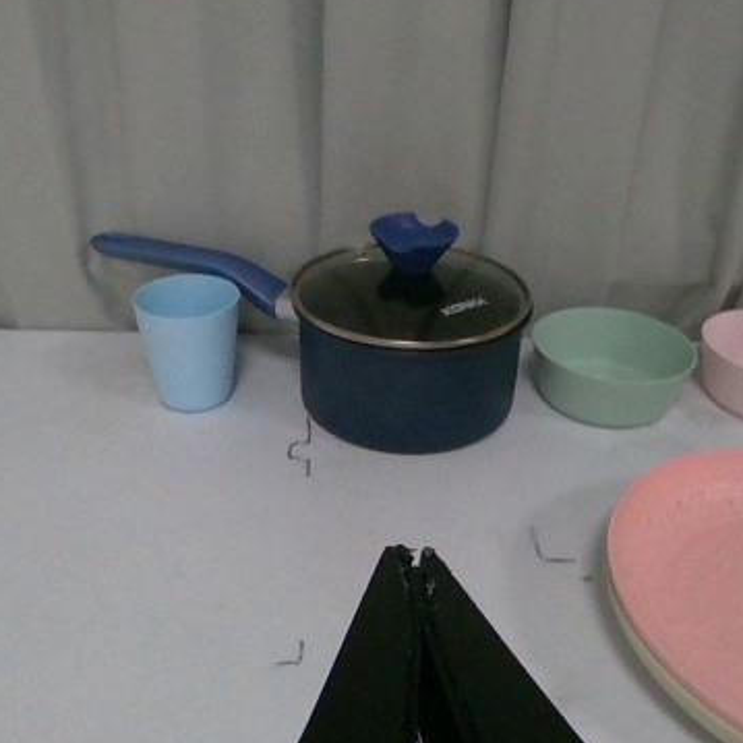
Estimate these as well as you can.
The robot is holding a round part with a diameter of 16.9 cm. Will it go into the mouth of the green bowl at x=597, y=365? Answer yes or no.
No
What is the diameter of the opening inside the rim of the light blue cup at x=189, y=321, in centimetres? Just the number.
7.0
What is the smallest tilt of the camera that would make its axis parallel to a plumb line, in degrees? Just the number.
59
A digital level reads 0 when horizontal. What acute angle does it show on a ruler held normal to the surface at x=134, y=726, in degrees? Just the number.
90
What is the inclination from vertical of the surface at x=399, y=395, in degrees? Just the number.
6
